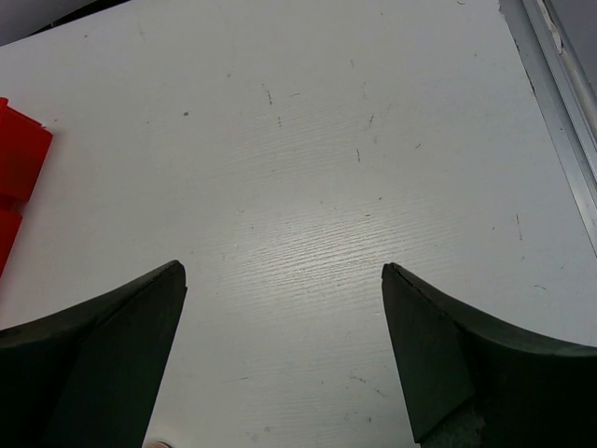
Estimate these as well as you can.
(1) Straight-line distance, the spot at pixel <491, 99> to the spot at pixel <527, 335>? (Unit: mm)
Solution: About 372 mm.
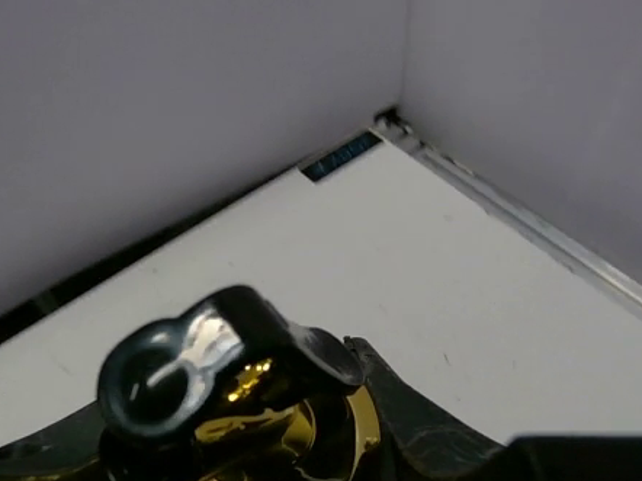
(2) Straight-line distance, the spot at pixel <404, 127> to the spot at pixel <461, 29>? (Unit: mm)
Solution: About 152 mm.
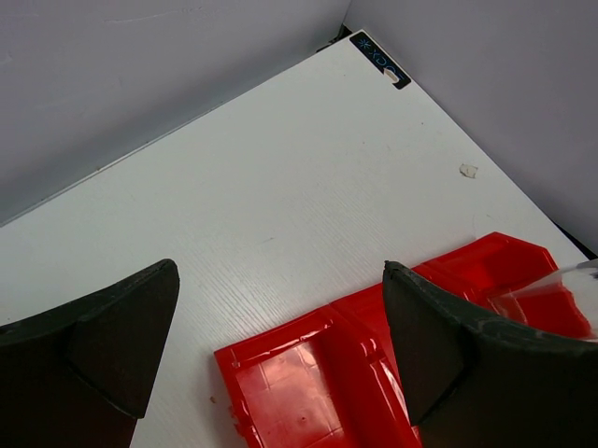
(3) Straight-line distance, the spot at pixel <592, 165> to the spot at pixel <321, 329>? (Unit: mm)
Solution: About 422 mm.
